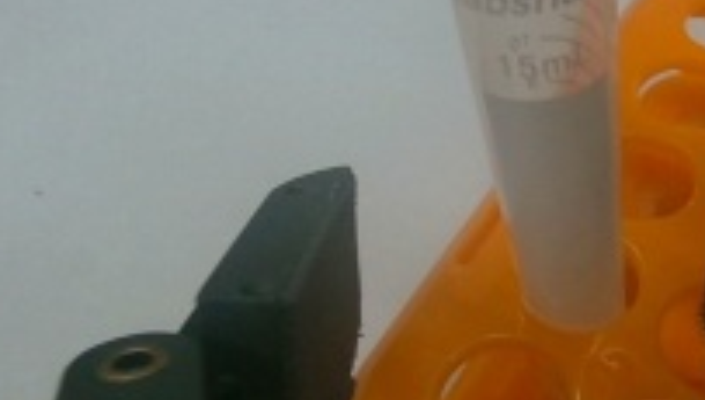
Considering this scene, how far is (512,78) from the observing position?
0.074m

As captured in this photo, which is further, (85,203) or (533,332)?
(85,203)

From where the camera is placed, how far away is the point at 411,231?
0.184m

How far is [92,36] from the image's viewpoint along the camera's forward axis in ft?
0.896

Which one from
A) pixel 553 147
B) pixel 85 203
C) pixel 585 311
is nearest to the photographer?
pixel 553 147

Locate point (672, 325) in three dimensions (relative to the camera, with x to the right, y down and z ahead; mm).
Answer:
(45, 18, 100)

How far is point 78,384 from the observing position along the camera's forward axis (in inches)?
2.86

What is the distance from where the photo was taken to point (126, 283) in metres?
0.195

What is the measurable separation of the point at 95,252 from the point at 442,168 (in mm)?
91

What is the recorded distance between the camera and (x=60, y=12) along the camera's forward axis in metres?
0.287

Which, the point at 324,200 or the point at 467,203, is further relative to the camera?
the point at 467,203

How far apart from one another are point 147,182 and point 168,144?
15 millimetres

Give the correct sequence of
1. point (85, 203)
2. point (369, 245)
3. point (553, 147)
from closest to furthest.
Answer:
1. point (553, 147)
2. point (369, 245)
3. point (85, 203)

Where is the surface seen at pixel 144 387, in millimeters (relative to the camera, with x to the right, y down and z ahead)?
(-18, 17, 71)

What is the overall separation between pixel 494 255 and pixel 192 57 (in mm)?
165

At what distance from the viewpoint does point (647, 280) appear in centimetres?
10.4

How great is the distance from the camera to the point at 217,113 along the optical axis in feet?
0.760

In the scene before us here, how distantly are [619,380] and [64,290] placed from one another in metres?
0.147

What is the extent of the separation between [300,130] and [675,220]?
12.7 cm

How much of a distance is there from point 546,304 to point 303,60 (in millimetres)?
154

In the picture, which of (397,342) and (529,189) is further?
(397,342)

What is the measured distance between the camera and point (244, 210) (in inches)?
7.97

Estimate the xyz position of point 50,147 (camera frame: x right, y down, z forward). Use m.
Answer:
(-0.086, -0.015, 0.238)
